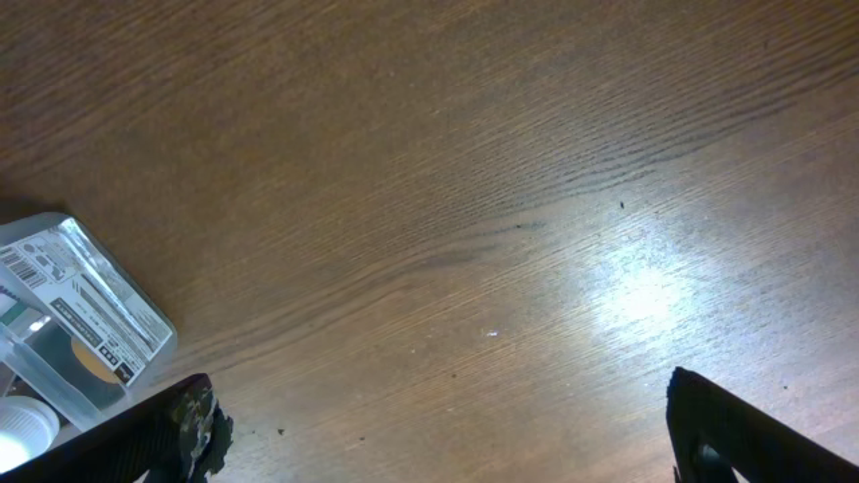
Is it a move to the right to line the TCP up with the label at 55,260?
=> no
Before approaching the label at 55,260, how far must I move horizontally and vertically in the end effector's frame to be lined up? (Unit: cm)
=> left: 19.7 centimetres and down: 3.4 centimetres
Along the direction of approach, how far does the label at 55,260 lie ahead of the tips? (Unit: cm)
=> about 13.0 centimetres
